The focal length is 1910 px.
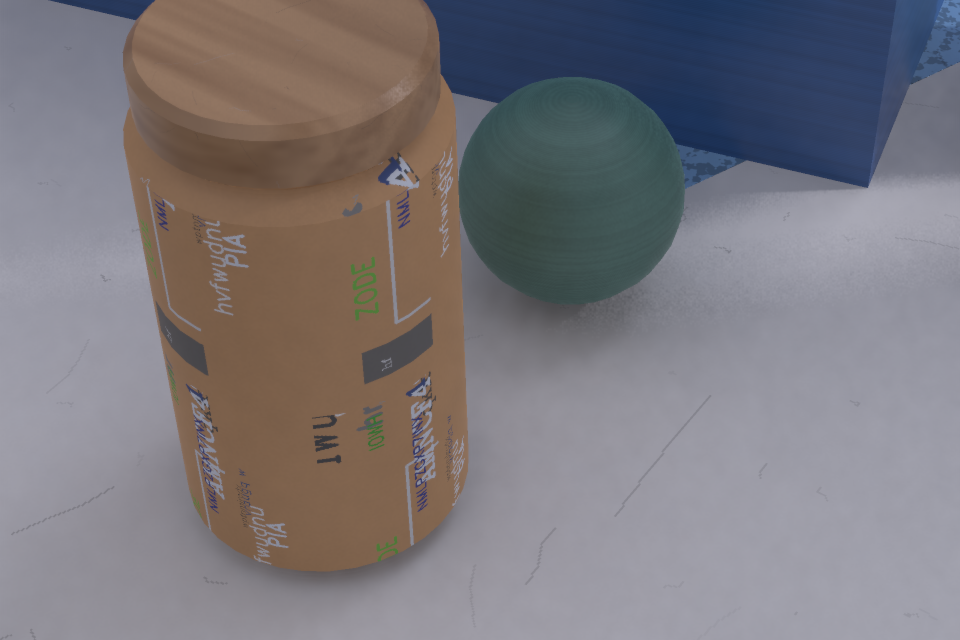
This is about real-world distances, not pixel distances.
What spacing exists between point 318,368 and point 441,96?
5.9 centimetres

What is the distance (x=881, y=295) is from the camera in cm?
49.0

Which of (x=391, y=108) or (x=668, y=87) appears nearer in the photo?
(x=391, y=108)

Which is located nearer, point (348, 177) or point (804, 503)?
point (348, 177)

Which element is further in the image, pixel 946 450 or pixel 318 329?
pixel 946 450

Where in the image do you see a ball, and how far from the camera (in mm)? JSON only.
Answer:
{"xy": [571, 190], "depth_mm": 450}

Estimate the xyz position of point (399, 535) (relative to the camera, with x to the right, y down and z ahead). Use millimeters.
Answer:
(-18, 47, 420)

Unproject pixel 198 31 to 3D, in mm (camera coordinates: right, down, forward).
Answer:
(-53, -55, 363)

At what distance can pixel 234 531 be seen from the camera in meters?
0.420

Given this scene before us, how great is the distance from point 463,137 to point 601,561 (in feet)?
0.517

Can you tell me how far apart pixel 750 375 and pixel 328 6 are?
0.158 meters

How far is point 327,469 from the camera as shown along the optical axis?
15.67 inches

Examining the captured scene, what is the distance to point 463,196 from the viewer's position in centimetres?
47.0

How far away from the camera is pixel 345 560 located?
0.419 meters

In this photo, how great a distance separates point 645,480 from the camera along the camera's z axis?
44.6 centimetres

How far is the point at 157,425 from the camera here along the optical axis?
0.462 metres

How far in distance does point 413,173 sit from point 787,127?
0.610 feet

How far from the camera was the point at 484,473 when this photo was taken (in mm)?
449
